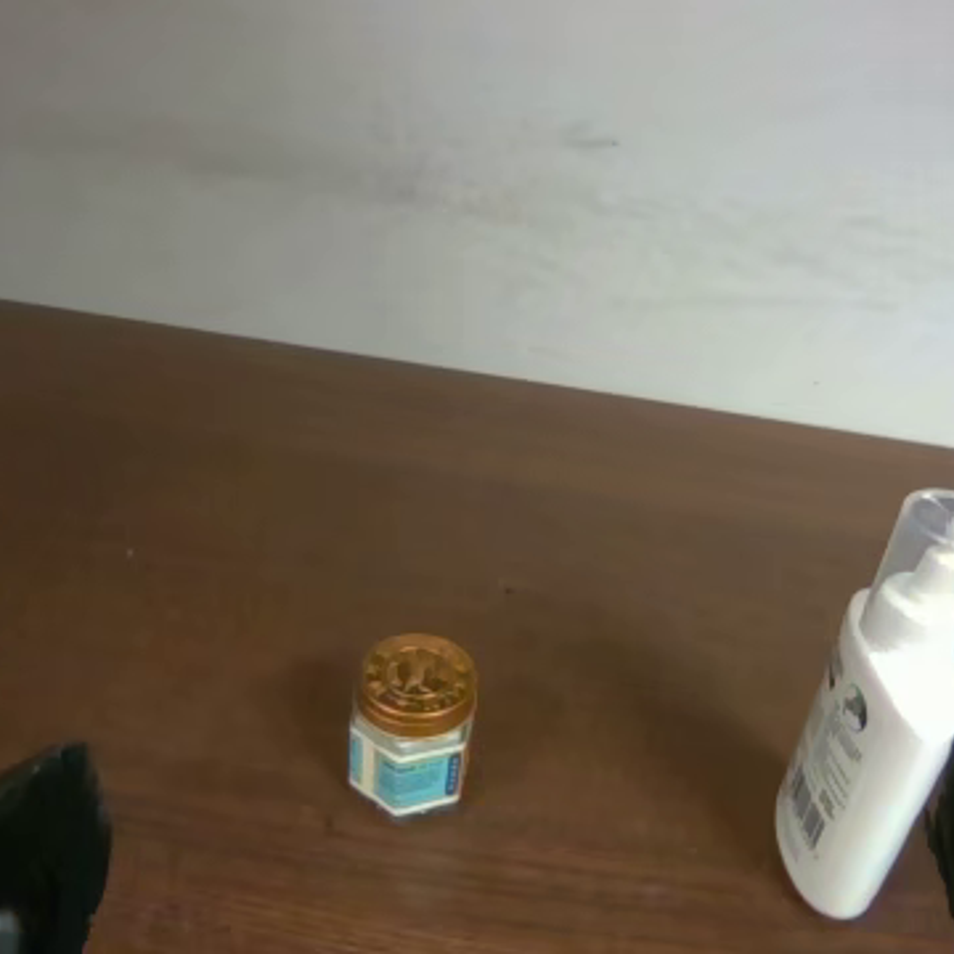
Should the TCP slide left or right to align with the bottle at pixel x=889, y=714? With respect to the fingers, the bottle at pixel x=889, y=714 is located on the right.
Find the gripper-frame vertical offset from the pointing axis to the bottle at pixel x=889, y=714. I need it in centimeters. For the arm to point straight at the bottle at pixel x=889, y=714, its up/down shift in the tool frame is 8.7 centimeters down.
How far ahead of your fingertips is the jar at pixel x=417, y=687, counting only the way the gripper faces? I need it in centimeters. The jar at pixel x=417, y=687 lies ahead of the gripper tips, along the gripper axis, by 14.8 centimeters.
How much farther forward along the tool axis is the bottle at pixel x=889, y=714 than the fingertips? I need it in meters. The along-axis distance from the fingertips to the bottle at pixel x=889, y=714 works out to 0.109 meters.
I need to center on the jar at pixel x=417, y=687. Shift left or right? Relative to my fingers, the jar at pixel x=417, y=687 is on my left.
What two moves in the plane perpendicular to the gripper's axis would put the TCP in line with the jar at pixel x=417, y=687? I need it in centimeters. To line the gripper up with the jar at pixel x=417, y=687 in its own frame, it should move 3.6 centimeters left and 11.0 centimeters down.
